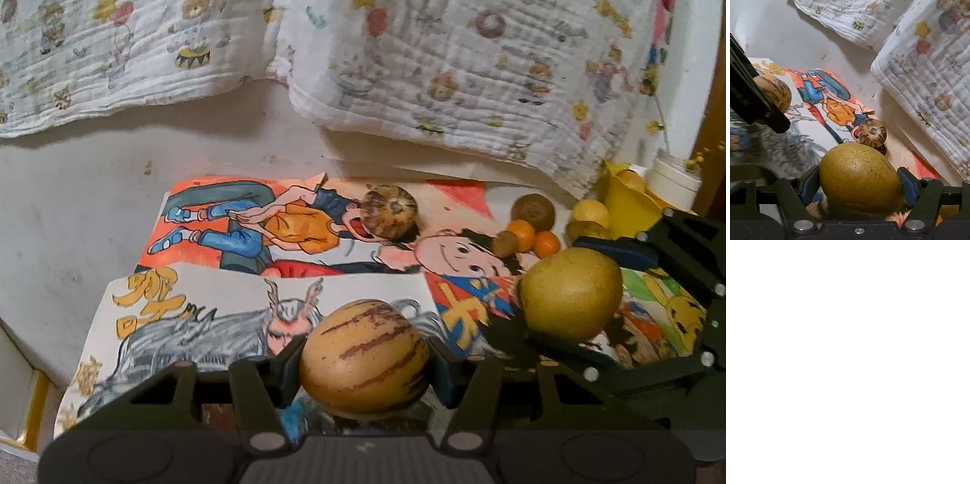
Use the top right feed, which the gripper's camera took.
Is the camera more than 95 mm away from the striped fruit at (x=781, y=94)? yes
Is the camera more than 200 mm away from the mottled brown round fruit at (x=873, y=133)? yes
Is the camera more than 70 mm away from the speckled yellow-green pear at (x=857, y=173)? yes
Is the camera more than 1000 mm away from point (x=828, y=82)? no
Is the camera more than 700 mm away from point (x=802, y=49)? no
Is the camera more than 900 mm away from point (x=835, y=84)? no
